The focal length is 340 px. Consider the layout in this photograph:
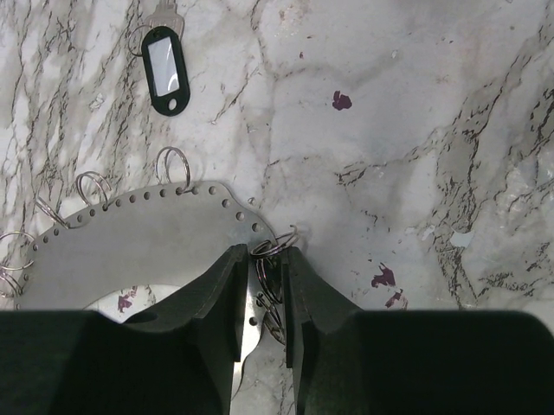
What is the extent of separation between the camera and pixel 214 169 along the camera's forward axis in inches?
6.62

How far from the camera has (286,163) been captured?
15.7 cm

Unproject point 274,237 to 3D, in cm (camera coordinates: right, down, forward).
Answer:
(-0.2, 1.2, 15.6)

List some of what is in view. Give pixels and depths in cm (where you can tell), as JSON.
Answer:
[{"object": "holed plate", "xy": [148, 234], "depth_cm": 17.9}, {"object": "keyring", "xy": [279, 245]}]

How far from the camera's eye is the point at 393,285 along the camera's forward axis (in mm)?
140

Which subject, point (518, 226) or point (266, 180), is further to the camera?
point (266, 180)

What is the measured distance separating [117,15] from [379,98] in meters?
0.158

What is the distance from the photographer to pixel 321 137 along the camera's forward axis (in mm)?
152

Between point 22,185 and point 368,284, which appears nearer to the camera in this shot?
point 368,284

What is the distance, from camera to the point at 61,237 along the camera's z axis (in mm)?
198

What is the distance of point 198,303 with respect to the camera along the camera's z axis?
0.278ft

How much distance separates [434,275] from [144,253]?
0.140 m

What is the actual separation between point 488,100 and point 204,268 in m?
0.143

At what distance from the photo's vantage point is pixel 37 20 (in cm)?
21.4

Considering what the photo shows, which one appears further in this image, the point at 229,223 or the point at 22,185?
the point at 22,185

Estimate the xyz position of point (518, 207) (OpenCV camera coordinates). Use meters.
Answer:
(0.090, -0.002, 0.127)

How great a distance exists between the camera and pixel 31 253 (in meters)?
0.205

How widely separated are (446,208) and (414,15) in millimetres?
83
